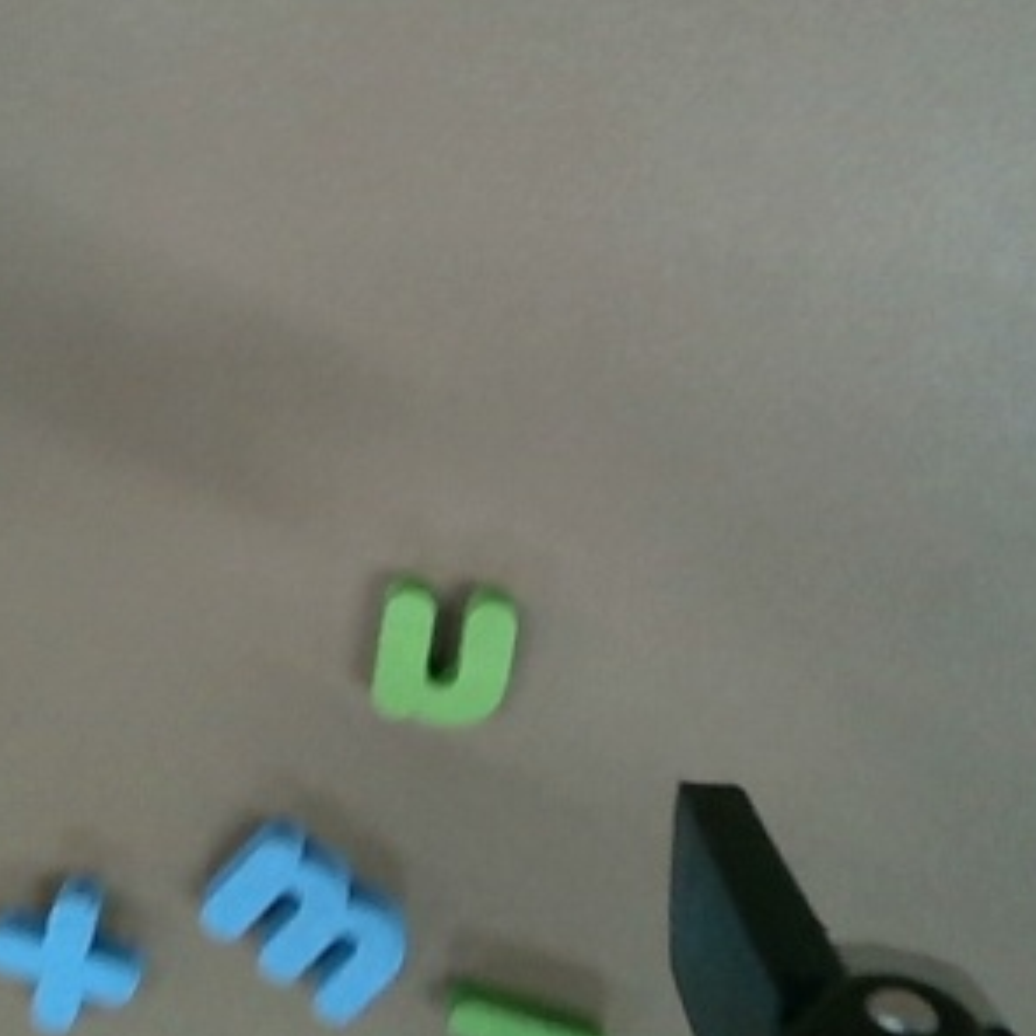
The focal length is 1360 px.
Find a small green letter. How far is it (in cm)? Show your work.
Position in the image: (460, 698)
Opposite edges: (381, 645), (512, 664)
Size in pixels = sqrt((512 - 381)^2 + (664 - 645)^2) = 132 px
Real size ≈ 2.3 cm
Depth = focal length * real size / size in pixels = 1360 * 2.3 / 132 = 23.7 cm
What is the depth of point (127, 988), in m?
0.258
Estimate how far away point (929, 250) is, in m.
0.228
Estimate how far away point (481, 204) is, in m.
0.229
